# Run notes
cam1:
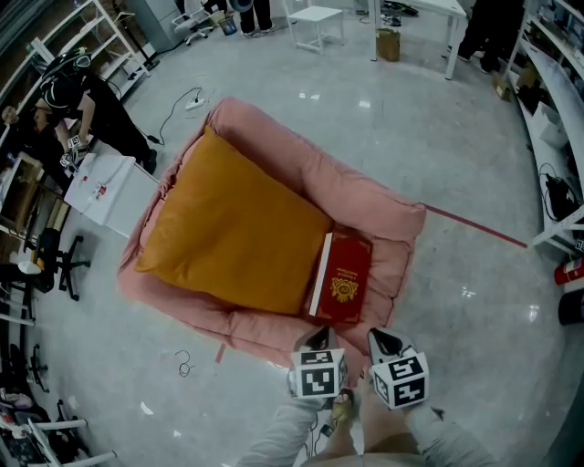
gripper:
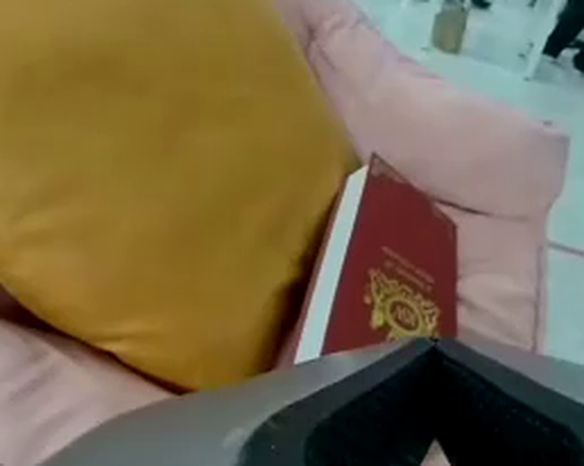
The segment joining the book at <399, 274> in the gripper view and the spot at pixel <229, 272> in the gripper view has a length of 159 mm.
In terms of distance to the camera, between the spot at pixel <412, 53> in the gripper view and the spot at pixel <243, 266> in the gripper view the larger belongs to the spot at pixel <412, 53> in the gripper view.
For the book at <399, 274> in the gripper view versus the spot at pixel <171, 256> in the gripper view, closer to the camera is the spot at pixel <171, 256> in the gripper view.
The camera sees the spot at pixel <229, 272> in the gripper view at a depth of 281 mm.
